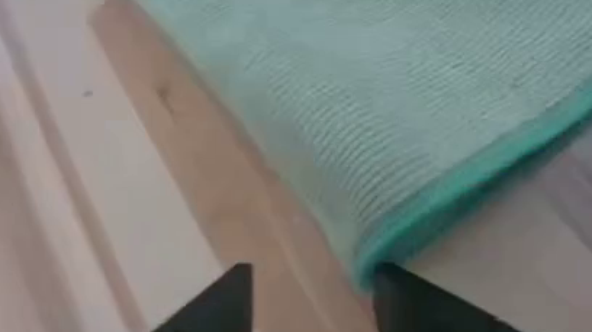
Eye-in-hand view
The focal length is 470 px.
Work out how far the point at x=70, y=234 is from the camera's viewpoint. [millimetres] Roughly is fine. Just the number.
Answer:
181
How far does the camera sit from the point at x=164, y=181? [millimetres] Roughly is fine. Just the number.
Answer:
172
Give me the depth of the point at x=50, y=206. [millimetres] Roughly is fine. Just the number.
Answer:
188
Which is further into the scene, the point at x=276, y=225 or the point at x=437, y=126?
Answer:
point at x=276, y=225
